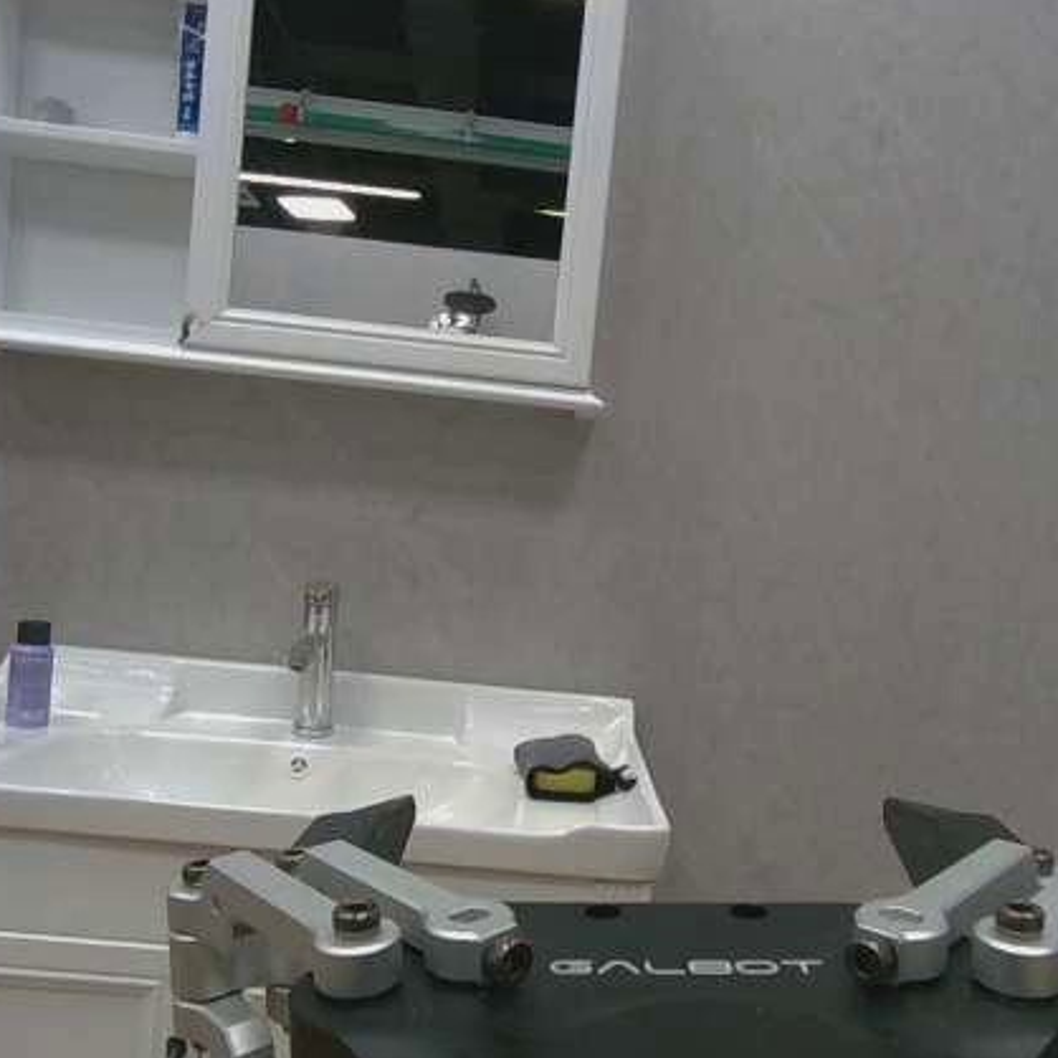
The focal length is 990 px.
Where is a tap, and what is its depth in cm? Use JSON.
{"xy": [315, 651], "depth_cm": 120.9}
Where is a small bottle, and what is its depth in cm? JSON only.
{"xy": [34, 646], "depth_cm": 111.7}
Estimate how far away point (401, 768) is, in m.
1.167
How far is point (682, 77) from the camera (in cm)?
124.2
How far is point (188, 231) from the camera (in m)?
1.223
